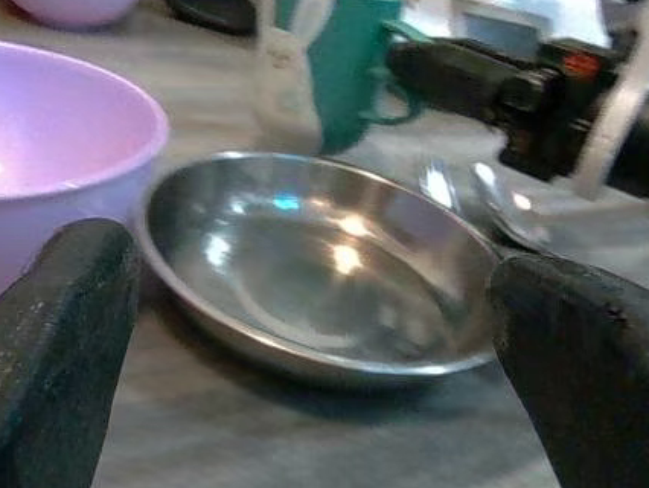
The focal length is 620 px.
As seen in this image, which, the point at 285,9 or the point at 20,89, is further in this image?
the point at 285,9

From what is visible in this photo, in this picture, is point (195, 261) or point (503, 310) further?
point (195, 261)

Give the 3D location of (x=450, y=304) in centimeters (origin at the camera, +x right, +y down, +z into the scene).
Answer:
(5.3, 2.5, 26.9)

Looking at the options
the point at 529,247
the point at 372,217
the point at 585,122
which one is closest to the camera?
the point at 585,122

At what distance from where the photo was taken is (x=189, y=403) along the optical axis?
19.4 cm

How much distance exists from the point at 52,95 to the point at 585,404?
0.802ft

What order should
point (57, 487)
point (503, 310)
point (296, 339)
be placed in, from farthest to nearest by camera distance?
1. point (296, 339)
2. point (503, 310)
3. point (57, 487)

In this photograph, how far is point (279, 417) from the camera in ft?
0.654

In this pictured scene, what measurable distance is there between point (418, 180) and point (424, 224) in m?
0.115

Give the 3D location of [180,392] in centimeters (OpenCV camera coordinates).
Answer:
(-4.6, 4.8, 19.7)

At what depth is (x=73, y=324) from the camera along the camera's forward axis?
0.225ft

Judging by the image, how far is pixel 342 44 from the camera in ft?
1.018

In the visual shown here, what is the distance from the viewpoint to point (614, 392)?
0.074 m

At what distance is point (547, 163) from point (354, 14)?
0.115 metres

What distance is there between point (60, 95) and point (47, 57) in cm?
1.8

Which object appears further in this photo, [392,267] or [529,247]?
[529,247]

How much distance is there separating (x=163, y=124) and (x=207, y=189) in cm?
4.8

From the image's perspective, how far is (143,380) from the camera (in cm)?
19.7

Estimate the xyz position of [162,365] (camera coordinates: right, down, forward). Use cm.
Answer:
(-5.4, 4.0, 20.4)

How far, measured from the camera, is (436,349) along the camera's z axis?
0.804 ft

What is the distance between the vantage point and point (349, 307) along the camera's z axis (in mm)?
256

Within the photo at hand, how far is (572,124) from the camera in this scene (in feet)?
0.876

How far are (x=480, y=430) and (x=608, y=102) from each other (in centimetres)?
14.2
